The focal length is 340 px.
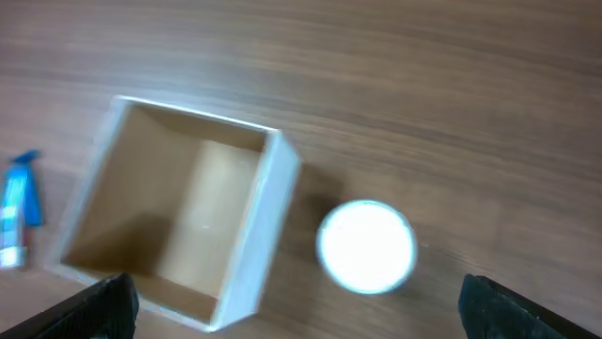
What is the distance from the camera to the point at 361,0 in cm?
45.1

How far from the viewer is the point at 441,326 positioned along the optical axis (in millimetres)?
337

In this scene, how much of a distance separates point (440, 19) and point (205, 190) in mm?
368

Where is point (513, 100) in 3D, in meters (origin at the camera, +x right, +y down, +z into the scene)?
(0.244, -0.079, 0.379)

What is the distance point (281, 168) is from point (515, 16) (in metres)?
0.343

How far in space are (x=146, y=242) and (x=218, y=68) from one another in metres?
0.249

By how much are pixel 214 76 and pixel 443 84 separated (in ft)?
0.981

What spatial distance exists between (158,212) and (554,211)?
1.483ft

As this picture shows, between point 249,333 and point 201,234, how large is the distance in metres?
0.126

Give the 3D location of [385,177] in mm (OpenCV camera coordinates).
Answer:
(97, 9, 386)

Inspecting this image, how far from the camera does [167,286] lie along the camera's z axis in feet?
1.266

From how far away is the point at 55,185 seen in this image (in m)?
0.472

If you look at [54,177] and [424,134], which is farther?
[54,177]

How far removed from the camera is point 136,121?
0.389 meters

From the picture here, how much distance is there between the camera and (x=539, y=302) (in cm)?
32.6

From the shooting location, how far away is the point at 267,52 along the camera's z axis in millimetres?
459

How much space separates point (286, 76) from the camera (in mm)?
444

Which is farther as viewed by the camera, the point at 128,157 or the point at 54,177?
the point at 54,177

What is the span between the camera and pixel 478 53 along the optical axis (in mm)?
401

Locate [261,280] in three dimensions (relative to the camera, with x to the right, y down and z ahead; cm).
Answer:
(-4.3, 12.1, 37.2)

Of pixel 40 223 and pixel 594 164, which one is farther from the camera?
pixel 40 223
